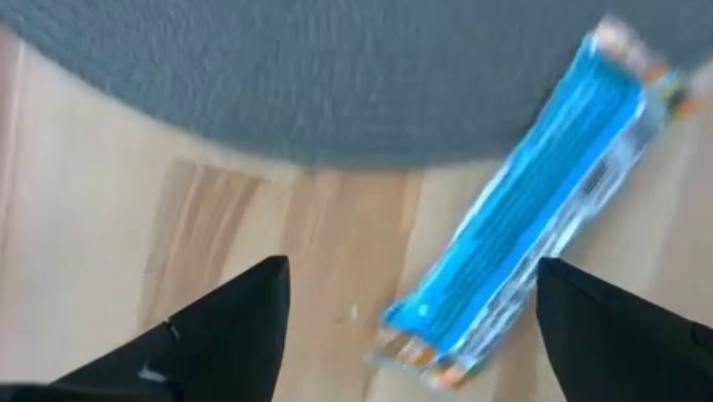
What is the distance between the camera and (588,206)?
0.548 ft

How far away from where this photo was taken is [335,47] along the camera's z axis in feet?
0.55

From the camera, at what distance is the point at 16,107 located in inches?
6.68

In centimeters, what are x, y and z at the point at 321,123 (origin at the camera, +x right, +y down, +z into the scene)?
(-1.2, -2.6, 17.2)

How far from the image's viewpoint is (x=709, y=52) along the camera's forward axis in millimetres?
171

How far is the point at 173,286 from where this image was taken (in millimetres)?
181

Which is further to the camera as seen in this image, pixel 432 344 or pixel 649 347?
pixel 432 344

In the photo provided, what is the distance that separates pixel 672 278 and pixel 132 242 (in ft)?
0.64

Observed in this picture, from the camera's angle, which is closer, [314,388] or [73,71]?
[73,71]

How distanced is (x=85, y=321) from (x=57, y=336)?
0.01 m

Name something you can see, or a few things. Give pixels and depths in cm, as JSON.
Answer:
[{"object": "blue bar", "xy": [528, 209], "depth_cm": 16.8}]

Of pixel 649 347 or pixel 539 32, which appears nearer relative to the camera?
pixel 649 347

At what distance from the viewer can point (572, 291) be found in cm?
8.8

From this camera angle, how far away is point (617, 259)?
182mm

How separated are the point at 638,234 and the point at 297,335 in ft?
0.42

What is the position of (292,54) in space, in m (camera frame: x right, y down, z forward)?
(-0.021, -0.049, 0.168)

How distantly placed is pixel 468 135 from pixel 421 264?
0.158ft

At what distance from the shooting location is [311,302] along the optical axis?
18.3 centimetres
